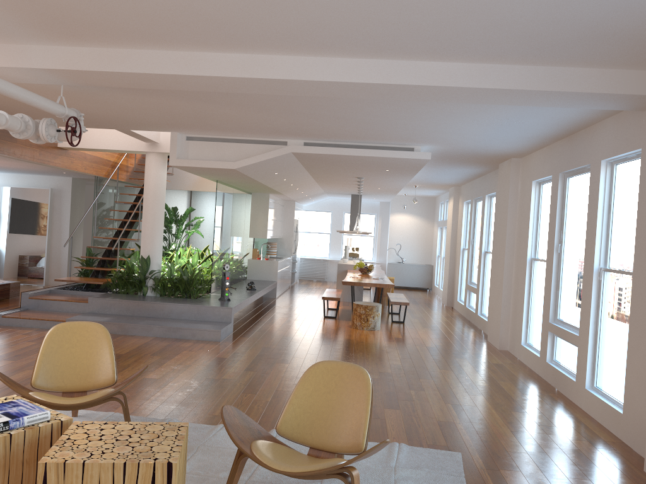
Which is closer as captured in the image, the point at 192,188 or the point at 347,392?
the point at 347,392

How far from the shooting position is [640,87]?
397 centimetres

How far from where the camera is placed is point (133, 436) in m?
2.59

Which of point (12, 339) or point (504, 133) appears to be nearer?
point (504, 133)

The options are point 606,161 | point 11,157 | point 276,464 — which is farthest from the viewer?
point 11,157

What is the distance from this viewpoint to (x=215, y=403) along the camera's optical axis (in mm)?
4777

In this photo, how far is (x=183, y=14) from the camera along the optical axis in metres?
3.43

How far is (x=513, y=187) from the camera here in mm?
7841

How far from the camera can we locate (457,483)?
349 centimetres

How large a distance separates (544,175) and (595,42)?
3.46 meters

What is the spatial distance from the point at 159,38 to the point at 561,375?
16.3ft

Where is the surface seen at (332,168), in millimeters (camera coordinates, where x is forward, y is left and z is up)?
(8883, -155, 1167)

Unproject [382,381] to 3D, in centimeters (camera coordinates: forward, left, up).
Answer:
(581, -62, -145)

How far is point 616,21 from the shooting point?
3135mm

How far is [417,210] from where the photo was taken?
16.5m

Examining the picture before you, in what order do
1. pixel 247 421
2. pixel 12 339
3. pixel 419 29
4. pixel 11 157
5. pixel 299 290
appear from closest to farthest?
1. pixel 247 421
2. pixel 419 29
3. pixel 12 339
4. pixel 11 157
5. pixel 299 290

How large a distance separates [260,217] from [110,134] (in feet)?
13.9

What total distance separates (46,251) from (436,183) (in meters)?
8.45

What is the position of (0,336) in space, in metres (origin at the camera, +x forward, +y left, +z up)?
(6.84, 3.94, -1.15)

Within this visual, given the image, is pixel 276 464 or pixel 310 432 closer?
pixel 276 464

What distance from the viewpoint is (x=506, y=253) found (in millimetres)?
7868

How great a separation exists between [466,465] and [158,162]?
21.4 ft

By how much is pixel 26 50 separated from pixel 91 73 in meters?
0.50
